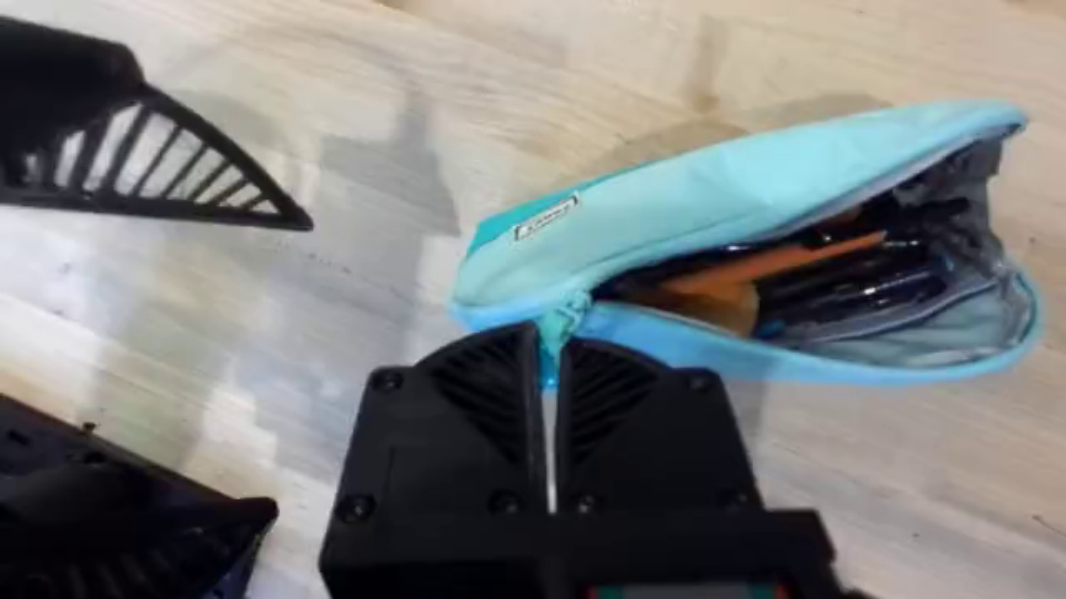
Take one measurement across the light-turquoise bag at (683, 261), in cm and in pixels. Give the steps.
True size ≈ 21.7 cm
Endpoints: (458, 279), (992, 237)
Size in the image = √((992 − 458)² + (279 − 237)²) = 536 px
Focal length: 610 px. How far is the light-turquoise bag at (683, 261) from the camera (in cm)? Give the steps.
Depth = focal length × true size / size in the image = 610 × 21.7 / 536 = 24.7 cm
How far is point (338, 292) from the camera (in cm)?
33.2
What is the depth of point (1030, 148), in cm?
28.0
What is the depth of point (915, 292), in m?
0.251
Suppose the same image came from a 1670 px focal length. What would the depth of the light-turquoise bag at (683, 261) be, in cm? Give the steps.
Depth = focal length × true size / size in the image = 1670 × 21.7 / 536 = 67.6 cm
